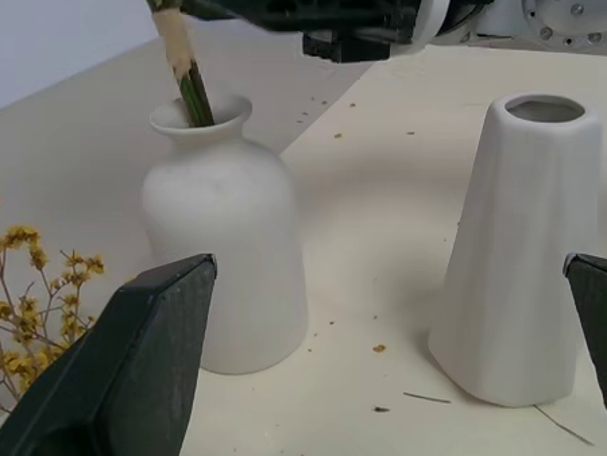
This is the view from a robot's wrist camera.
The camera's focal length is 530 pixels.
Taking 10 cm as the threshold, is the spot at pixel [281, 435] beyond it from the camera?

yes

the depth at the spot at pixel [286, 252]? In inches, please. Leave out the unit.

10.9

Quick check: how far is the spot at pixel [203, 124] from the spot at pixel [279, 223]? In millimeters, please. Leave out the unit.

60

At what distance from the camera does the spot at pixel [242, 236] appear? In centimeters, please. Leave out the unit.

26.0

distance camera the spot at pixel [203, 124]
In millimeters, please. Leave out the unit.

253

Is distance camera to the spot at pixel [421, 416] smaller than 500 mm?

yes

